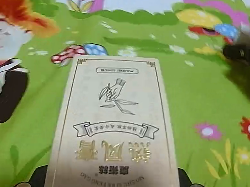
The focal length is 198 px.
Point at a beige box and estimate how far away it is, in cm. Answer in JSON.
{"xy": [112, 142], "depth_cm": 7.8}
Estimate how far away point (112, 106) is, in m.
0.09
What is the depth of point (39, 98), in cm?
15.5
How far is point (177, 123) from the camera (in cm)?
14.9
